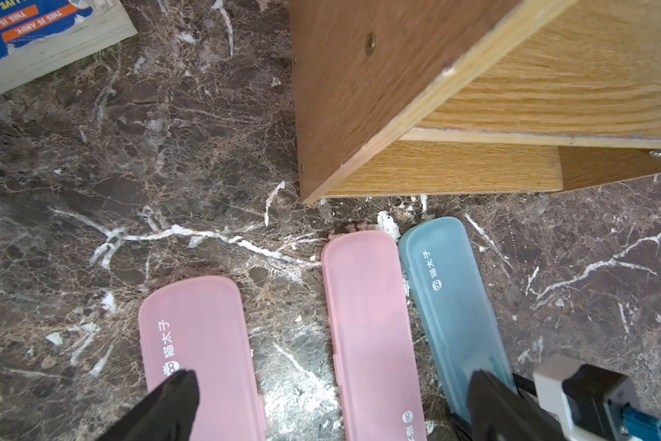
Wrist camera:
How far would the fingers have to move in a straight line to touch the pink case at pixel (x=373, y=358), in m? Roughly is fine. 0.18
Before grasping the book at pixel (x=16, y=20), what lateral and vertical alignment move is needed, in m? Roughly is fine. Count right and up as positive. -0.22, +0.12
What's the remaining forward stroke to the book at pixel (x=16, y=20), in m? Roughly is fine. 0.18
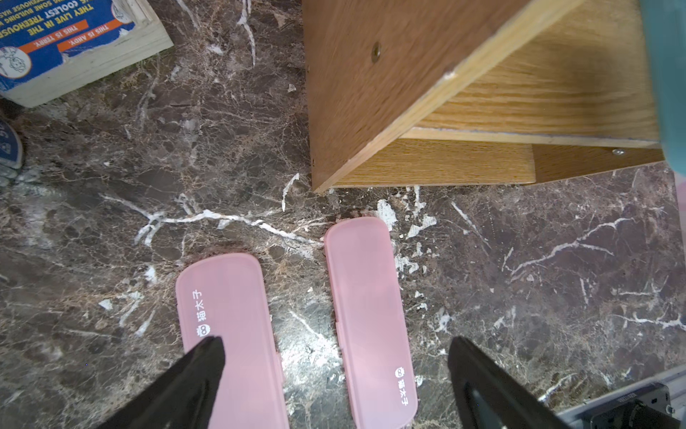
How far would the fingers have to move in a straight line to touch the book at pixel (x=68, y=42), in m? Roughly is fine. 0.30
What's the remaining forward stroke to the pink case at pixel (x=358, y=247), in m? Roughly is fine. 0.15
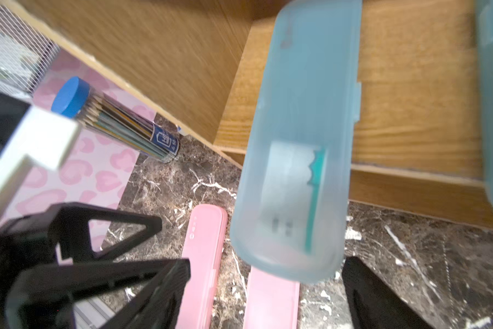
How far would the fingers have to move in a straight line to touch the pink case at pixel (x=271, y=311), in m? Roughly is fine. 0.22
